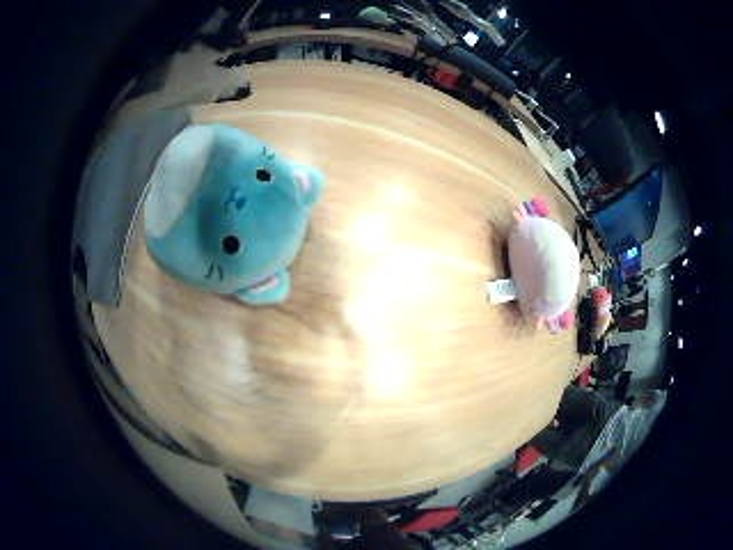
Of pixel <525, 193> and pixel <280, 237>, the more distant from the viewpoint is pixel <525, 193>.
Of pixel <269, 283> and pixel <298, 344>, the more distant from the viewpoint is pixel <298, 344>.
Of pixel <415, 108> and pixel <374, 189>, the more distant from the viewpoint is pixel <415, 108>.
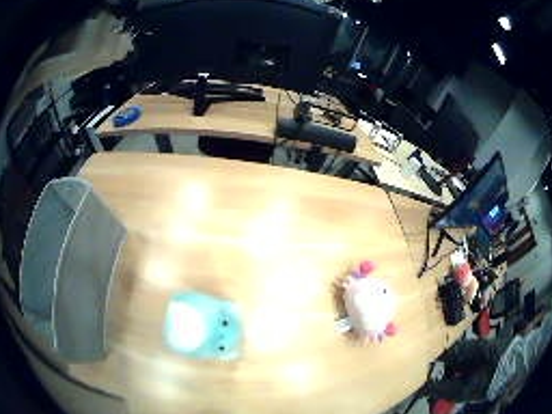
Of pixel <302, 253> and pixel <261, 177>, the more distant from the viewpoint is pixel <261, 177>.
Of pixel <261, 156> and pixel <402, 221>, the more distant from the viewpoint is pixel <261, 156>.
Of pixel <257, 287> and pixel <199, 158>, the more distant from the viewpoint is pixel <199, 158>.
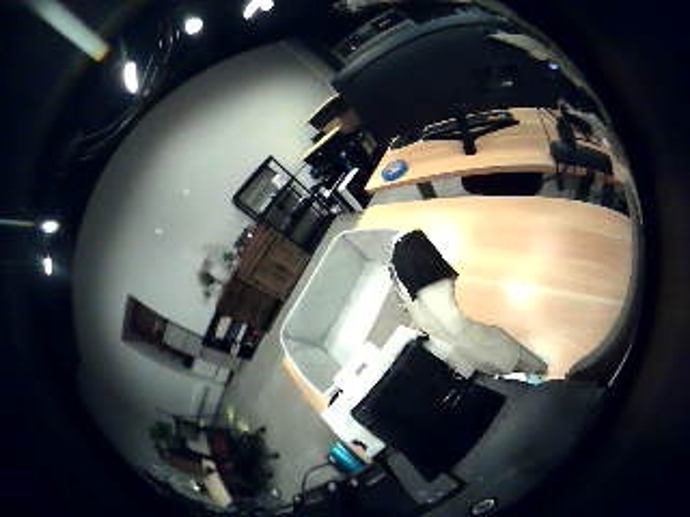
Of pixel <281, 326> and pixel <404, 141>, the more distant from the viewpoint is pixel <281, 326>.
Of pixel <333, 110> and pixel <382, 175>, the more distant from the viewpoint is pixel <333, 110>.
